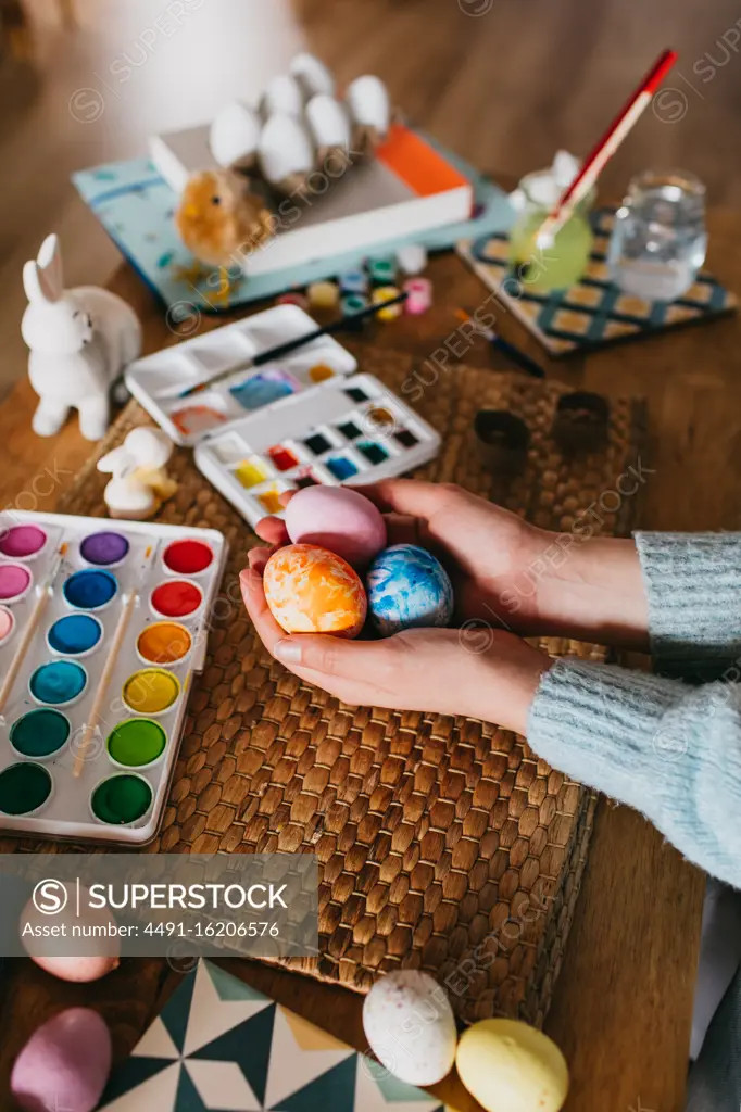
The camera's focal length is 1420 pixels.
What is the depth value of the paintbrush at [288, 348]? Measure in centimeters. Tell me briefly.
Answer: The depth of the paintbrush at [288, 348] is 99.0 cm.
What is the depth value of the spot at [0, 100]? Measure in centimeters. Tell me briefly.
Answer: The depth of the spot at [0, 100] is 143.0 cm.
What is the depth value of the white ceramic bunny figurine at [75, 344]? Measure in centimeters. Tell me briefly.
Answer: The depth of the white ceramic bunny figurine at [75, 344] is 90.5 cm.
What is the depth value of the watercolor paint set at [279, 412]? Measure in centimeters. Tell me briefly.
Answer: The depth of the watercolor paint set at [279, 412] is 94.7 cm.
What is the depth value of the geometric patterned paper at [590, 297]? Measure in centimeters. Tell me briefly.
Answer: The depth of the geometric patterned paper at [590, 297] is 106.8 cm.
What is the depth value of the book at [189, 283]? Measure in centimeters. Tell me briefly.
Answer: The depth of the book at [189, 283] is 105.1 cm.
